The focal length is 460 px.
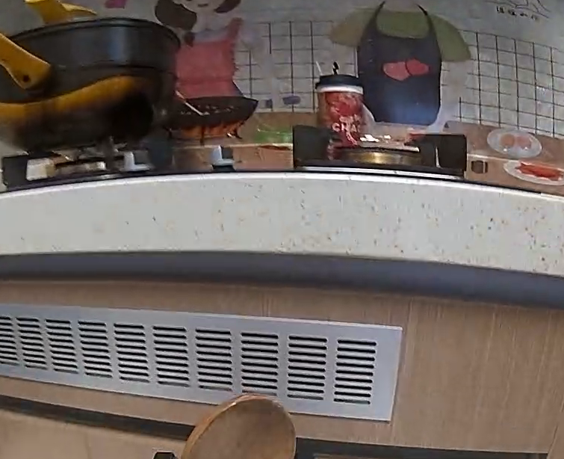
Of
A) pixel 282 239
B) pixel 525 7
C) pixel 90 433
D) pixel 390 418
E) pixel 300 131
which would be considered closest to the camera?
pixel 282 239

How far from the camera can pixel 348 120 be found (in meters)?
0.796

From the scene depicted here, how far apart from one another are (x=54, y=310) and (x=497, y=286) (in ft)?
1.225

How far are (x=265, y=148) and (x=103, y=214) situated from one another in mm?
597

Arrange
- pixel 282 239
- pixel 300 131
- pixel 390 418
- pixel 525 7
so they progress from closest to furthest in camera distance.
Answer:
1. pixel 282 239
2. pixel 390 418
3. pixel 300 131
4. pixel 525 7

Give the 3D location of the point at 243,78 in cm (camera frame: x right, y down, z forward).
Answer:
(-6.9, -30.6, 89.0)

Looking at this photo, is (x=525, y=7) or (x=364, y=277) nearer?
(x=364, y=277)

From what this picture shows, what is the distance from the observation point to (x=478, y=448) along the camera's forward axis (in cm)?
32.8

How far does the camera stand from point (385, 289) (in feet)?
1.079

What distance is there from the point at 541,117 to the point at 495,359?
682 millimetres

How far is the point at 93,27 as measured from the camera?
0.521m

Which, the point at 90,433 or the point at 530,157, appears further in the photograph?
the point at 530,157

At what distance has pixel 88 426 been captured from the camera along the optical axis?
0.399 m

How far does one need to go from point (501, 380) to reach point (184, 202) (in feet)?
0.906

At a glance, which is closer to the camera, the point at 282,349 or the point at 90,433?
the point at 282,349

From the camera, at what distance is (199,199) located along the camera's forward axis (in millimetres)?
317

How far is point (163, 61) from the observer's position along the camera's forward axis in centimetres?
62.2

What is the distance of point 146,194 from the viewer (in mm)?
322

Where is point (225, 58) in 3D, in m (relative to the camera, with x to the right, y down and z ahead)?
(-0.103, -0.352, 0.889)

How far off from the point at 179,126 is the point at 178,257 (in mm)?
630

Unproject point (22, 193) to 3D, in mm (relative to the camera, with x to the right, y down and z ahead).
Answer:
(-211, -40, 339)

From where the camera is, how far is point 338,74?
794 mm

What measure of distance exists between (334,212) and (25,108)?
46.2 cm
